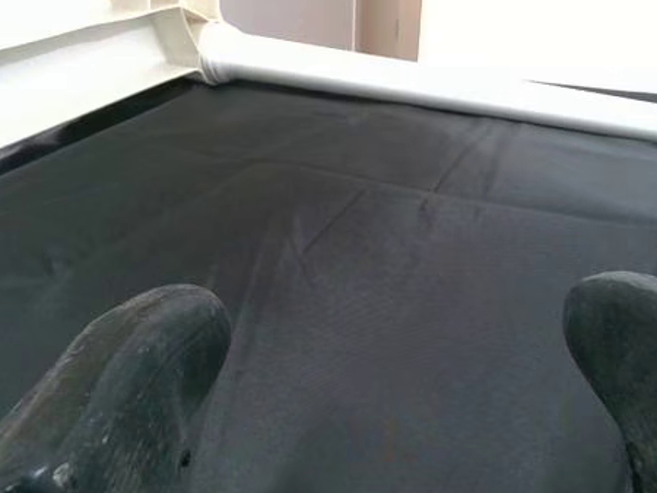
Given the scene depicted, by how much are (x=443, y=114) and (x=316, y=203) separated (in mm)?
199

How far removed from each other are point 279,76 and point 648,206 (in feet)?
1.02

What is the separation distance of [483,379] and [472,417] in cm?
1.7

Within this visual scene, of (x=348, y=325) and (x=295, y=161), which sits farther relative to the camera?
(x=295, y=161)

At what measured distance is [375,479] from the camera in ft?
0.50

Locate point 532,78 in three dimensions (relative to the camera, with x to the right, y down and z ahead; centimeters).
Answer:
(19.2, -15.9, 54.9)

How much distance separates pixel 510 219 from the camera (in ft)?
0.93

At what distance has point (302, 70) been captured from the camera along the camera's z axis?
490 mm

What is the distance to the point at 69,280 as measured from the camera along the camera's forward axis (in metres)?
0.22

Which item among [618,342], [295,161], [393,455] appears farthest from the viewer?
[295,161]

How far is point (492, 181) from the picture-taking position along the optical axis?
330 mm

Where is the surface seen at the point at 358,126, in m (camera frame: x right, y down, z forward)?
(0.021, -0.084, 0.412)

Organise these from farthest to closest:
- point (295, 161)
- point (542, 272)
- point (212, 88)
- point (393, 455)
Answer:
point (212, 88)
point (295, 161)
point (542, 272)
point (393, 455)

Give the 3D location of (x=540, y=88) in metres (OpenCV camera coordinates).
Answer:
(0.161, -0.120, 0.441)

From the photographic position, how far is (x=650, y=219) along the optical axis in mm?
287

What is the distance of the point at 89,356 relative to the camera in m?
0.07

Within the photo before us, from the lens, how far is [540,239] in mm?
266

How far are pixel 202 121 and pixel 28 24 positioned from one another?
114 mm

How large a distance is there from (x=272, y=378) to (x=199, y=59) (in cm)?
37.2

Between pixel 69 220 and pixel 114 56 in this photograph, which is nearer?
pixel 69 220

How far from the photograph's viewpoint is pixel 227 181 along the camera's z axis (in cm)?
31.6

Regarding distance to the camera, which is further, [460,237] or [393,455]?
[460,237]

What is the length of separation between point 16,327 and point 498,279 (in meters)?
0.17
